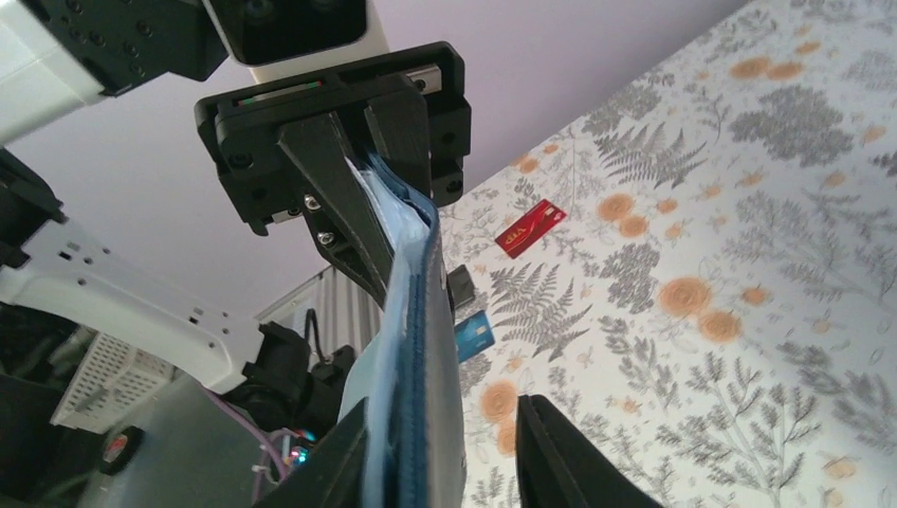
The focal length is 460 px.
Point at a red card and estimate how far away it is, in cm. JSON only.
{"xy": [539, 219], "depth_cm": 56.9}
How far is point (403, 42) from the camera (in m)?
0.593
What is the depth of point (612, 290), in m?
0.445
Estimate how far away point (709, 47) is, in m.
0.599
